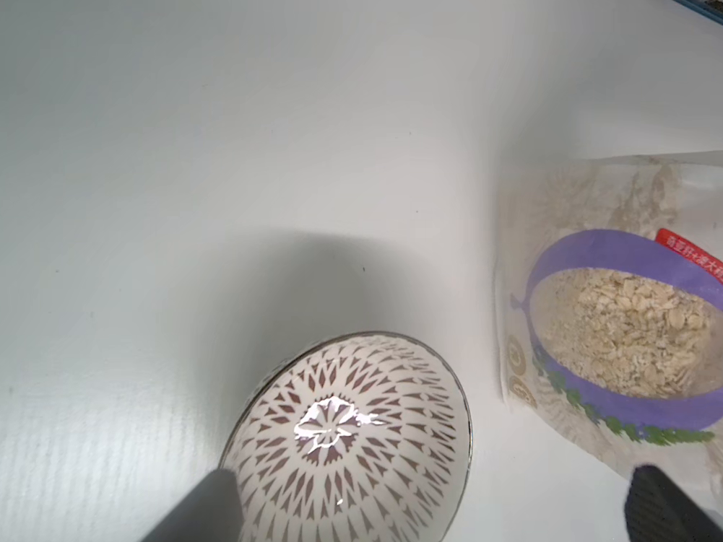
The small round white lattice-patterned bowl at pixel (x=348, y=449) sits on which side of the fingers, left or right?
Answer:
left
if the hand moves 7 cm straight ahead, does it still fall short of the small round white lattice-patterned bowl
Answer yes or no.
Answer:
yes
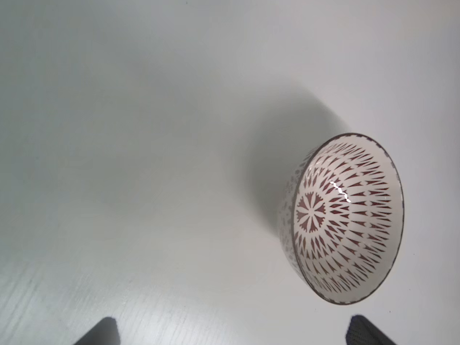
The small round white lattice-patterned bowl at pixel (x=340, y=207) sits on which side of the fingers, left or right?
Answer:
right
if the hand moves 6 cm straight ahead, does it still fall short of the small round white lattice-patterned bowl
Answer yes or no.
Answer:
yes
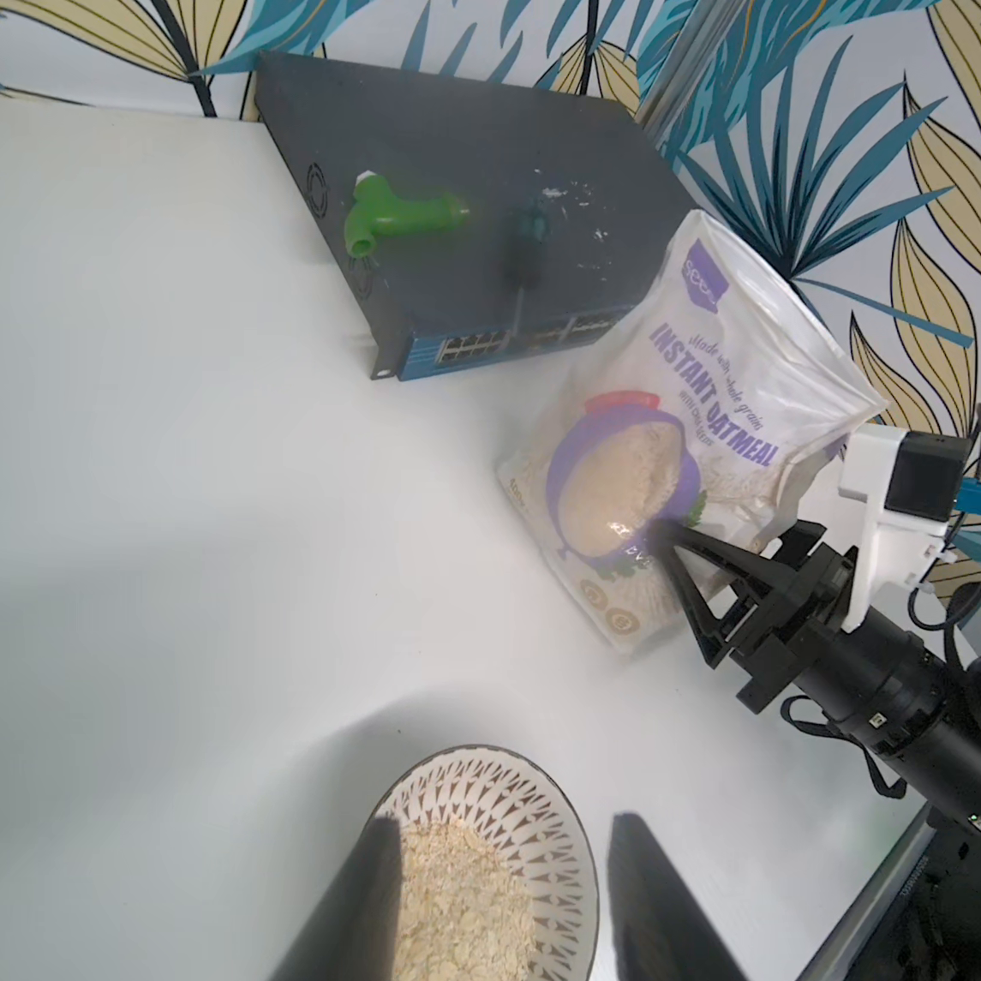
The bag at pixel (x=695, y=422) sits on which side of the fingers, left or right?
Answer:
right
if the hand moves 10 cm straight ahead, does it still fall short of the bag
Answer yes or no.
Answer:
yes
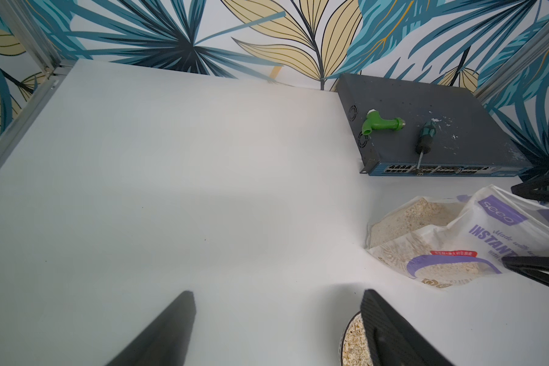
The purple label at pixel (x=498, y=210) sits on which side of the fingers, left or right?
Answer:
right
if the hand moves 8 cm straight ahead, does it still fall short of the purple label at pixel (x=498, y=210)
Answer yes or no.
Answer:
yes
